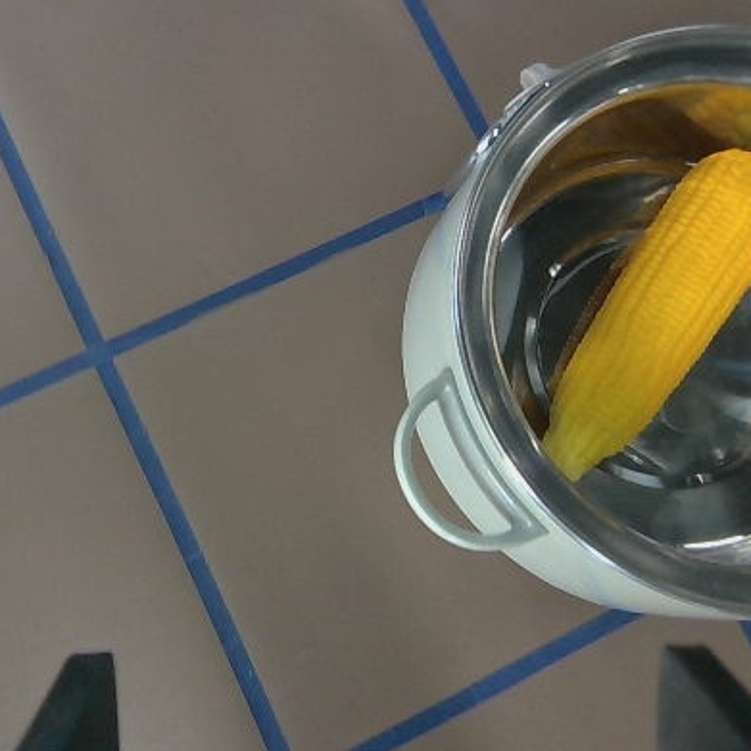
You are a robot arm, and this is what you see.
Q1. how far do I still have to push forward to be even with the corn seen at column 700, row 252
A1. In the gripper's forward direction, the gap from the tips to the corn seen at column 700, row 252 measures 9.7 in.

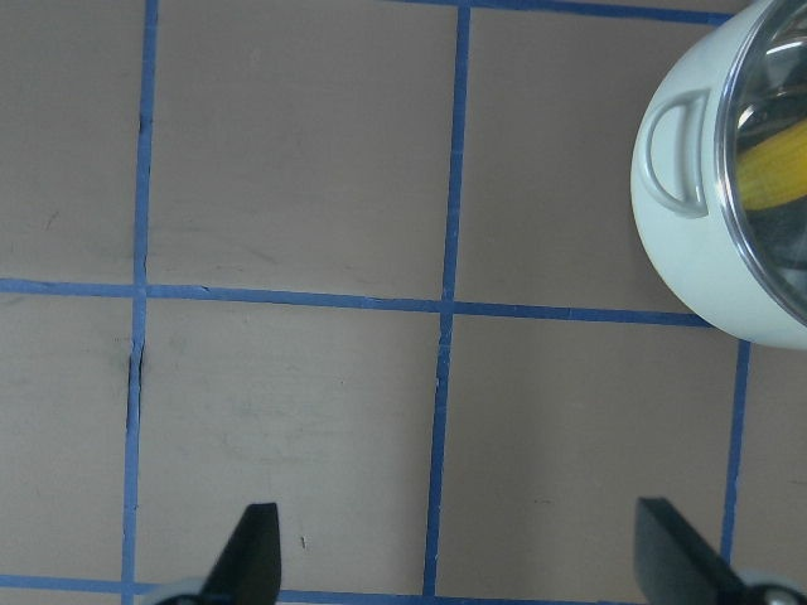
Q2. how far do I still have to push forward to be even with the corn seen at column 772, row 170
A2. In the gripper's forward direction, the gap from the tips to the corn seen at column 772, row 170 measures 9.4 in.

